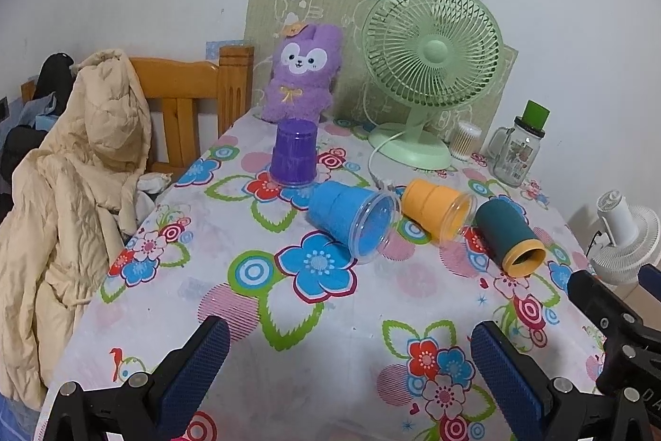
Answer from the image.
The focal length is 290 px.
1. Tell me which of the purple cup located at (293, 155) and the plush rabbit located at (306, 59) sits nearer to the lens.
The purple cup is the nearer one.
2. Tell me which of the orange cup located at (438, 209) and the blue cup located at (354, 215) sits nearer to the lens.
The blue cup is the nearer one.
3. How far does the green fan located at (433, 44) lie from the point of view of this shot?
Its depth is about 33.0 centimetres.
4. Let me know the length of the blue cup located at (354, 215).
About 9.3 centimetres.
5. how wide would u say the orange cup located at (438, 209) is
roughly 5.8 centimetres
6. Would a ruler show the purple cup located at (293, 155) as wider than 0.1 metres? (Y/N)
N
